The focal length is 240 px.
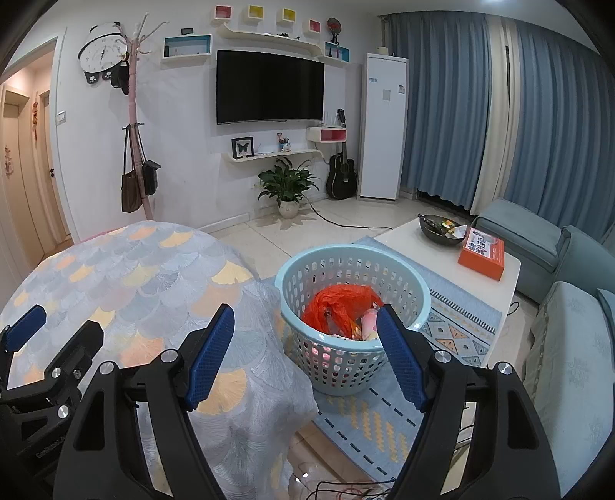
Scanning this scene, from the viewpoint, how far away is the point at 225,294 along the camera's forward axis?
0.25 metres

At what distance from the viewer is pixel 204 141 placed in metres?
1.57

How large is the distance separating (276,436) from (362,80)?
2981mm

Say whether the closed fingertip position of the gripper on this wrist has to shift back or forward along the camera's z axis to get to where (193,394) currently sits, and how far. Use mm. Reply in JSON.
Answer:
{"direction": "back", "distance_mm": 70}

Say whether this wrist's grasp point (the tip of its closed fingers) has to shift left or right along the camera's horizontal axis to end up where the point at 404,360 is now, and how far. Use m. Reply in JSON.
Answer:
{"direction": "right", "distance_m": 0.036}

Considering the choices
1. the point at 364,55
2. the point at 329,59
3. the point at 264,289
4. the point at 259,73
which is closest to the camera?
the point at 264,289

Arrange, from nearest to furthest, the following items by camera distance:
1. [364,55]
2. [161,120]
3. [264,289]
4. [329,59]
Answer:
[264,289]
[161,120]
[329,59]
[364,55]

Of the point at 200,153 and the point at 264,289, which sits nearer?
the point at 264,289

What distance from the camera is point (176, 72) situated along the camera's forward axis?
1.16 metres

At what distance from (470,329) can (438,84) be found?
8.696 feet

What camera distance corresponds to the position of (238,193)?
6.434 feet

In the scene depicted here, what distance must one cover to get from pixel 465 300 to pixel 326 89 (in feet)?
7.57

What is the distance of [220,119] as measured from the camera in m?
1.51

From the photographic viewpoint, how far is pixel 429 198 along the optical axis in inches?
105.43

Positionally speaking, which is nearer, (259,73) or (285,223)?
(259,73)

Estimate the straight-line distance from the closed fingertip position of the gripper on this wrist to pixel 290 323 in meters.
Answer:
0.20

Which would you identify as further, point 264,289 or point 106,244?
point 106,244

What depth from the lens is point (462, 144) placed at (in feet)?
6.48

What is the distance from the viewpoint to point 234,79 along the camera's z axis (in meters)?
1.41

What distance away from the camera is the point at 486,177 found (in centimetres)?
189.9

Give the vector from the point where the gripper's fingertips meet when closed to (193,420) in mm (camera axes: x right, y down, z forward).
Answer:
(-89, 94, 1)

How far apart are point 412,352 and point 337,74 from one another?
274.2 centimetres

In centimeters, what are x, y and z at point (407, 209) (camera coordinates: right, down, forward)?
(111.6, -45.4, 248.2)

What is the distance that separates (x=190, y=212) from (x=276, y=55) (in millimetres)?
1530

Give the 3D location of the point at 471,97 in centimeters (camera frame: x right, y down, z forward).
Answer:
(172.9, -161.4, 165.2)

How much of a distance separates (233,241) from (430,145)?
7.658 feet

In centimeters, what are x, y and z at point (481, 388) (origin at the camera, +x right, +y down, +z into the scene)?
(6.0, 4.8, 5.5)
